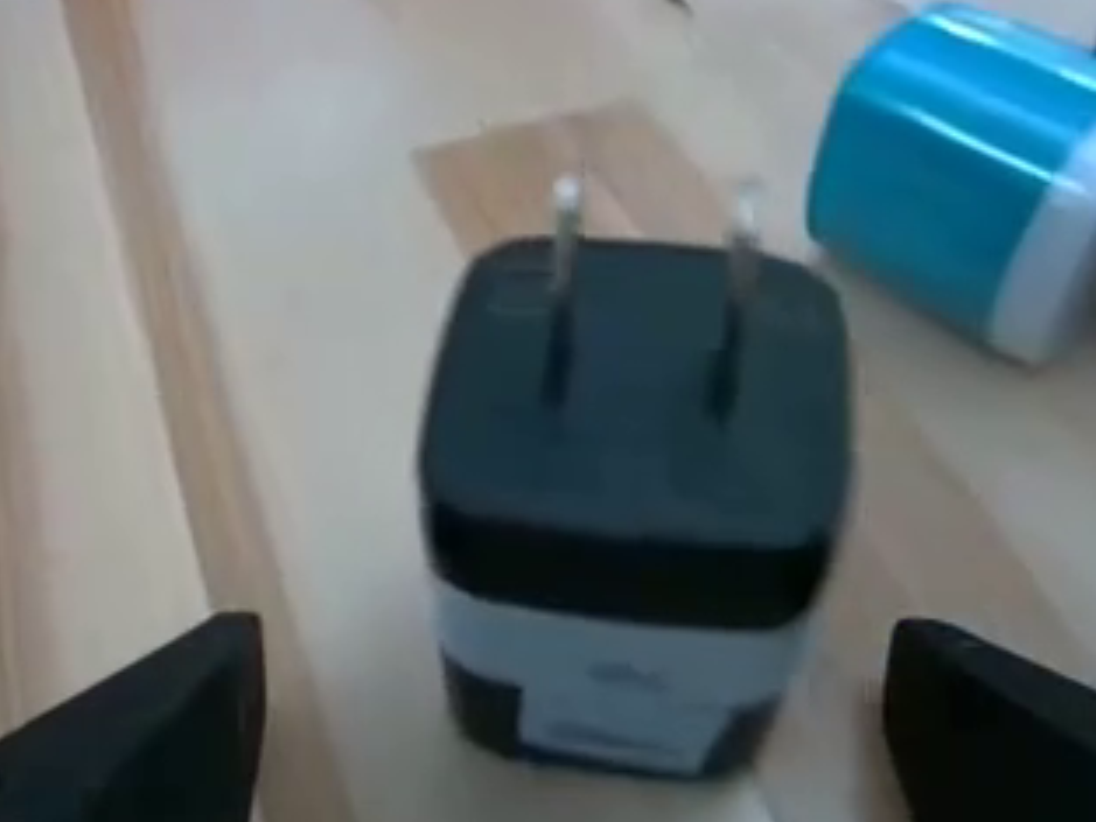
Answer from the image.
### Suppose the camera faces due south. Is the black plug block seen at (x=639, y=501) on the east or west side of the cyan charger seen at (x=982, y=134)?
East

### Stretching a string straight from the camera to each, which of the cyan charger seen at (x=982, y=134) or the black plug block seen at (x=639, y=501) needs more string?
The cyan charger

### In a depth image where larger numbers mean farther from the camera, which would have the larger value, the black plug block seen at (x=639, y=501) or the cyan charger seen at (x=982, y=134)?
The cyan charger

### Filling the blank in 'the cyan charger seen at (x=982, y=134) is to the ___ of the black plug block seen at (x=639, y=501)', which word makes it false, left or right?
Left

